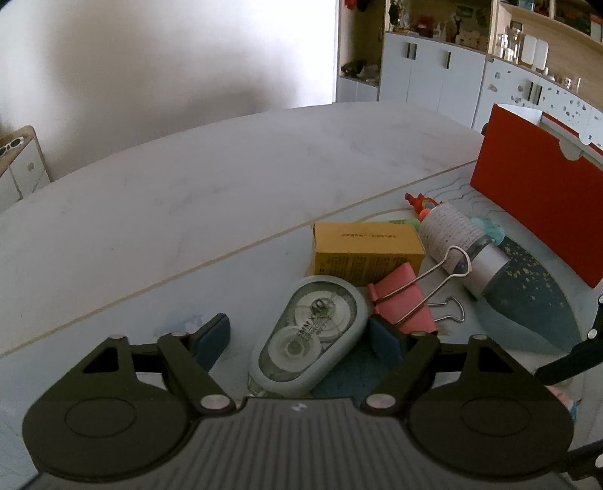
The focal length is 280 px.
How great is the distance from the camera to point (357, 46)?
7.265ft

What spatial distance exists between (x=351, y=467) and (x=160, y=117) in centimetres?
105.4

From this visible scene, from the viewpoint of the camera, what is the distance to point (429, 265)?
184mm

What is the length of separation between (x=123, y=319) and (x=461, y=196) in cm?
32.3

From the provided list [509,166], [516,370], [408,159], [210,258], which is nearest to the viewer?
[516,370]

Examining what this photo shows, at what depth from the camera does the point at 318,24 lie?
87.7 centimetres

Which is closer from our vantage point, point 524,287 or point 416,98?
point 524,287

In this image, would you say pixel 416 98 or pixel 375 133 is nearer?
pixel 375 133

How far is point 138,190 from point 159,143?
131mm

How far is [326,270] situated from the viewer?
6.39 inches

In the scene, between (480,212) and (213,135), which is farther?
(213,135)

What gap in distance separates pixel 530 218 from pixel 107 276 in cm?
39.3

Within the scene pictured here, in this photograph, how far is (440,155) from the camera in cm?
32.9

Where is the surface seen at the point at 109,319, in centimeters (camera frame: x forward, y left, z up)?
(15.8, 12.8, -4.2)

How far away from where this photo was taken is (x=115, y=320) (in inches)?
6.23

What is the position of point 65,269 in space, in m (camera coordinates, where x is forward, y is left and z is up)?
(0.188, 0.205, -0.011)

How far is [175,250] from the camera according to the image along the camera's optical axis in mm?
204

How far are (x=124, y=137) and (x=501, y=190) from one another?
103.3 centimetres

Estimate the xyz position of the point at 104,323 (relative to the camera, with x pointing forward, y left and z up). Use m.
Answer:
(0.156, 0.131, -0.044)

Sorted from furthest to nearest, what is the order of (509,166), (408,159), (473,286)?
1. (408,159)
2. (509,166)
3. (473,286)

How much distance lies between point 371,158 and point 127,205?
26.9 cm

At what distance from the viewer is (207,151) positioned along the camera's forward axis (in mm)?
320

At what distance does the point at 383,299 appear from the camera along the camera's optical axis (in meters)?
0.15
